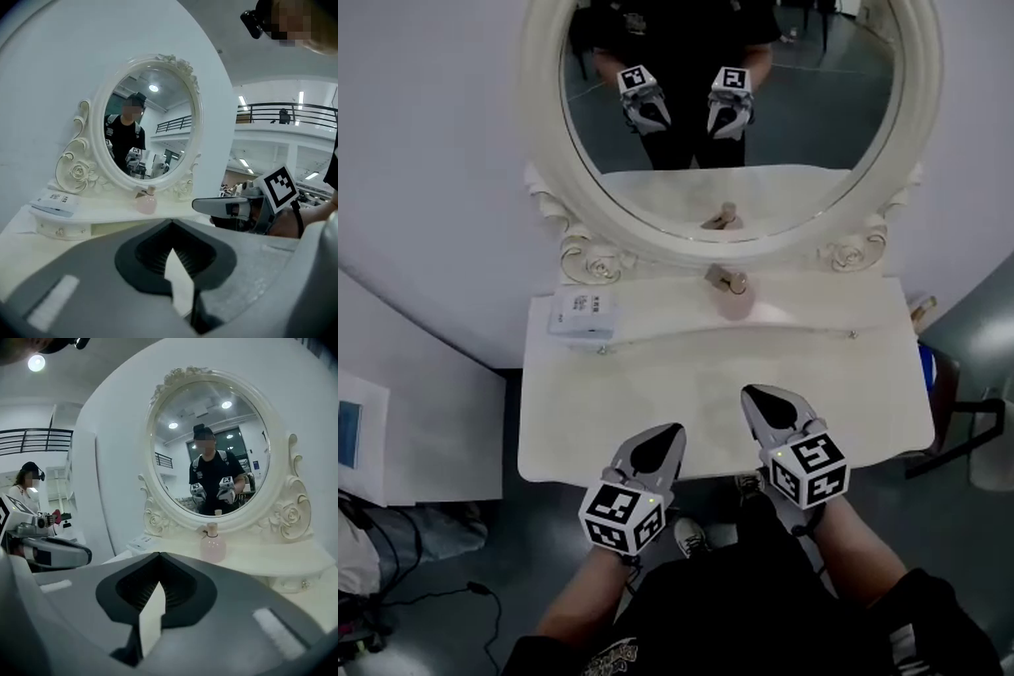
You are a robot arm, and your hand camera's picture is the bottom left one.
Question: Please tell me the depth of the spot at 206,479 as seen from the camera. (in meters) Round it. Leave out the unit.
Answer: 0.35

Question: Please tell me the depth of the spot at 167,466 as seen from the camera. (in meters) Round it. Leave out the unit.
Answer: 0.41

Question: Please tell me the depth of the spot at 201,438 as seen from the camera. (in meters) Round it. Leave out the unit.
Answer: 0.32

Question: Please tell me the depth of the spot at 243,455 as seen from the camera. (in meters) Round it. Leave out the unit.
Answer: 0.26

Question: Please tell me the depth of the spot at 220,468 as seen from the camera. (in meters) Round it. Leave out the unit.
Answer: 0.31

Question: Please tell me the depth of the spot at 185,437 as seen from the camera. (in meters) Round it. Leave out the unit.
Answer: 0.35

